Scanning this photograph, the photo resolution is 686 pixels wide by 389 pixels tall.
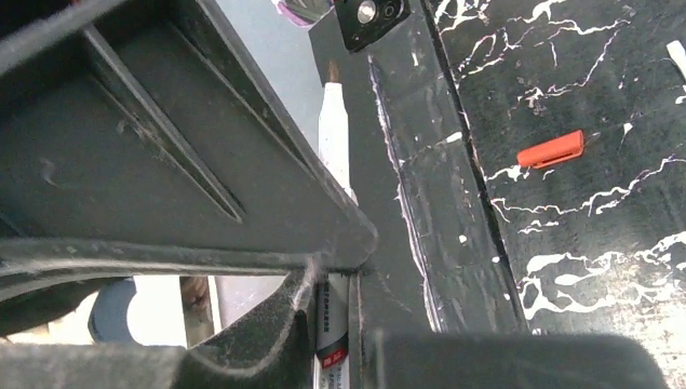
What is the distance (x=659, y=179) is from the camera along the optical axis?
0.26 meters

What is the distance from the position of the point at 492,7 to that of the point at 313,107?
19.6cm

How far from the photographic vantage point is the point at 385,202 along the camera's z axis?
15.72 inches

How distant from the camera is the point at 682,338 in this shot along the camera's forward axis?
248 mm

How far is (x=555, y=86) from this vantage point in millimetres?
300

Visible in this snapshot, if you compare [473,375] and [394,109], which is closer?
[473,375]

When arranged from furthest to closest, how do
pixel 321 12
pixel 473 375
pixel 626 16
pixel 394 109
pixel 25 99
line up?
1. pixel 321 12
2. pixel 394 109
3. pixel 626 16
4. pixel 25 99
5. pixel 473 375

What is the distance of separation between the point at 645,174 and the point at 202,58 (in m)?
0.26

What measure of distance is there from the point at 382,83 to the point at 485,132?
0.362 feet

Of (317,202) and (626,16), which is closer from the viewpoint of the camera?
(317,202)

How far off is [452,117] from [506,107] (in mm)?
44

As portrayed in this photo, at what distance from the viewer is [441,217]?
362 millimetres

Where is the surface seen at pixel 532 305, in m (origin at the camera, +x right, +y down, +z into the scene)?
(0.127, 0.074, 0.307)

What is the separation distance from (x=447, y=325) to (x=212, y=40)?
299mm

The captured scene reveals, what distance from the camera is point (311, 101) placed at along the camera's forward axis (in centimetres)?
46.9

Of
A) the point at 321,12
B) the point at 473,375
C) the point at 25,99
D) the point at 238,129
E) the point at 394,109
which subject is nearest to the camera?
the point at 473,375

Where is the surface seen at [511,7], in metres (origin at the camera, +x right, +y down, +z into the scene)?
(0.118, -0.130, 0.323)

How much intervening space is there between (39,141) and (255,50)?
47.5cm

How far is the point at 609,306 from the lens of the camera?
27.4 cm

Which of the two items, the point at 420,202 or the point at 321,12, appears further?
the point at 321,12

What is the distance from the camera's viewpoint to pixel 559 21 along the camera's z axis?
30.0cm

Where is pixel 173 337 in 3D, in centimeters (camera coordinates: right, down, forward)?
(-22.3, 18.9, 62.0)

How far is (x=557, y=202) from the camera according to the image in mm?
298
